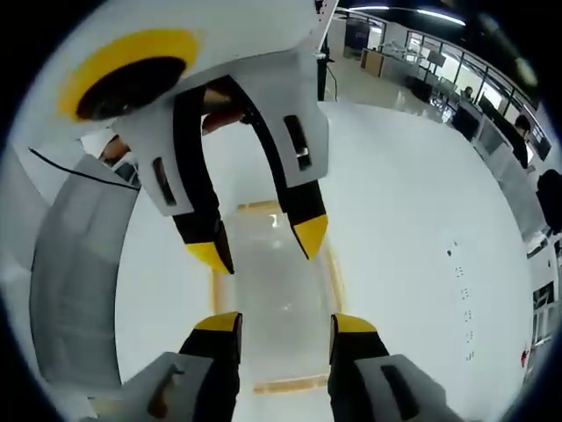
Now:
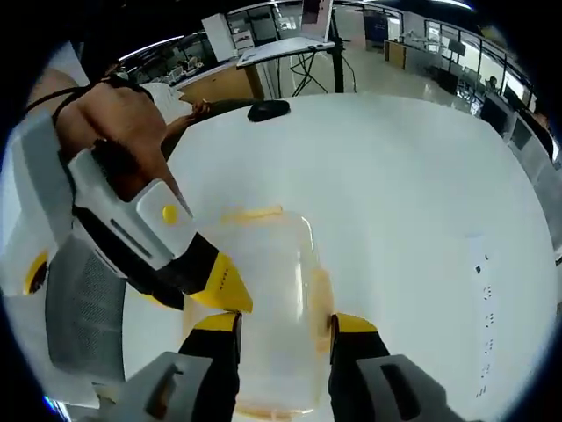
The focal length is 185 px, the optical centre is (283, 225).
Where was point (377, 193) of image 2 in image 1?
[361, 195]
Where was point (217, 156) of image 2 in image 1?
[210, 157]
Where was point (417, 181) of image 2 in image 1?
[394, 185]
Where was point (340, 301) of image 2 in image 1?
[339, 284]
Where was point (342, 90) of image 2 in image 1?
[322, 99]
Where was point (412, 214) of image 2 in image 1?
[391, 212]
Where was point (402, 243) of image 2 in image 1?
[385, 235]
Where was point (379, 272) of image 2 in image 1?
[368, 259]
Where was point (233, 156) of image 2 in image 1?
[226, 158]
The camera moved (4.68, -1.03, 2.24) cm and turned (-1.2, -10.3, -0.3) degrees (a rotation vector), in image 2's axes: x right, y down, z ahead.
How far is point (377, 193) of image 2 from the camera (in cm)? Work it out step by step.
In image 1: (361, 195)
Lens distortion: too large to triangulate
Depth ≈ 23.3 cm
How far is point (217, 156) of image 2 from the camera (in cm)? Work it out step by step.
In image 1: (210, 157)
Lens distortion: too large to triangulate
Depth ≈ 34.1 cm
